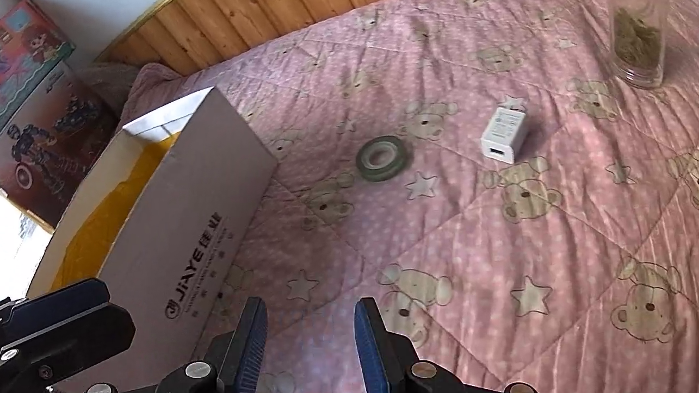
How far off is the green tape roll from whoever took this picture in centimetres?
29.9
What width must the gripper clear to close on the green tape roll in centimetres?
5.0
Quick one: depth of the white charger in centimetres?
22.5
